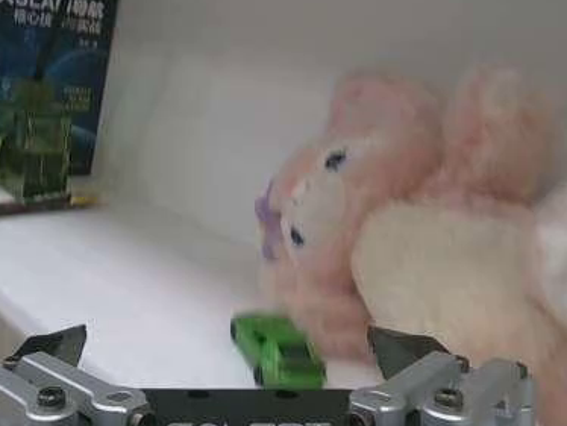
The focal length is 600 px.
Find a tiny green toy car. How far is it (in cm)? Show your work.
Location: (278, 350)
Opposite edges: (251, 367), (304, 335)
Size in the image = sqrt((304 - 251)^2 + (367 - 335)^2) = 62 px
Real size ≈ 3.6 cm
Distance = focal length * real size / size in the image = 600 * 3.6 / 62 = 34.8 cm
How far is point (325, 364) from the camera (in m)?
0.326
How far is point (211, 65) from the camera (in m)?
0.567
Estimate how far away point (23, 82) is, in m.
0.572
